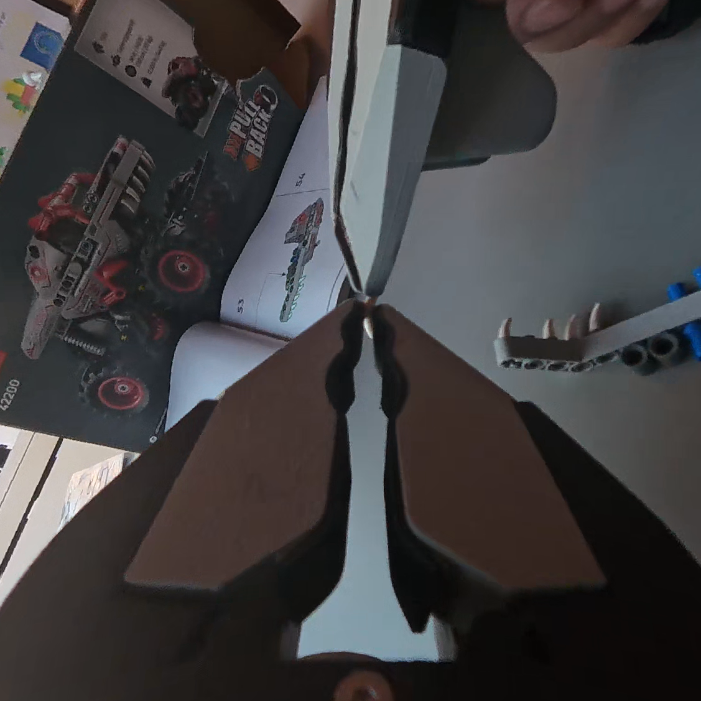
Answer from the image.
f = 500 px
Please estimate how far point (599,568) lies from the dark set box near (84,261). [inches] Roughly 12.0 inches
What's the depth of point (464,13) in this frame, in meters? Roughly 0.130 meters
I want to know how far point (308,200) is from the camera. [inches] Roughly 12.6 inches
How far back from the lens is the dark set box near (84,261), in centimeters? Roughly 29.4 centimeters
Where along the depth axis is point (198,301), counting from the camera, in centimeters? Roughly 34.0 centimeters
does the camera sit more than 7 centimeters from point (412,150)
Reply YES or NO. YES
